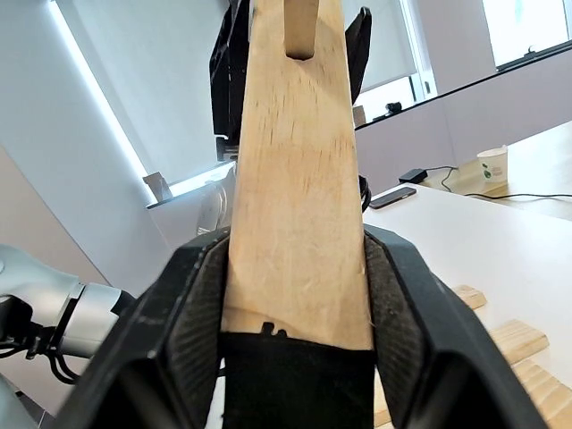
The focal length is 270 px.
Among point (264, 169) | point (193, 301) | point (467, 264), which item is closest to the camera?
point (193, 301)

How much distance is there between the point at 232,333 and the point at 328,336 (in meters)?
0.026

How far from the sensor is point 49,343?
0.262 m

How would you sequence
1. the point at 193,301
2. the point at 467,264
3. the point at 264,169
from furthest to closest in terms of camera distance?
1. the point at 467,264
2. the point at 264,169
3. the point at 193,301

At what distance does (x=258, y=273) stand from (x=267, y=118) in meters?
0.055

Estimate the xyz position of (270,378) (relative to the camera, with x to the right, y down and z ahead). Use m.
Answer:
(-0.006, 0.041, 0.072)

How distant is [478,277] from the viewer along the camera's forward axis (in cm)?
44.1

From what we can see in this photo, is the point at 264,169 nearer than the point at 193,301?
No

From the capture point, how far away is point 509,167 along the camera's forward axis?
0.846 meters

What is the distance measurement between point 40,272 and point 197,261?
1.029 ft

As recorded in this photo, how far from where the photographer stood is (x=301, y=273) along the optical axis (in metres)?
0.078

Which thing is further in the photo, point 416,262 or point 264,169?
point 264,169

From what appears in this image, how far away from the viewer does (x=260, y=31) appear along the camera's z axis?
0.358ft

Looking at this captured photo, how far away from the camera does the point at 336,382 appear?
0.071 m

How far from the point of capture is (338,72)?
0.104m

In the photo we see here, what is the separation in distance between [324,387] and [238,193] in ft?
0.201

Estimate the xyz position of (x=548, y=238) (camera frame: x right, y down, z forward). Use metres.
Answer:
(0.435, 0.029, 0.460)

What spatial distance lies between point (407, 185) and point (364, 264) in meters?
0.992

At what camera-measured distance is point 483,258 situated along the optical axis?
47.8cm

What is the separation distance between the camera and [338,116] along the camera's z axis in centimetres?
9.8

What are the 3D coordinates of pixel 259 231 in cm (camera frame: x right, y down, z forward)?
(-1.0, 0.3, 8.3)

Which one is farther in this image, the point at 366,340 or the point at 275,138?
the point at 275,138
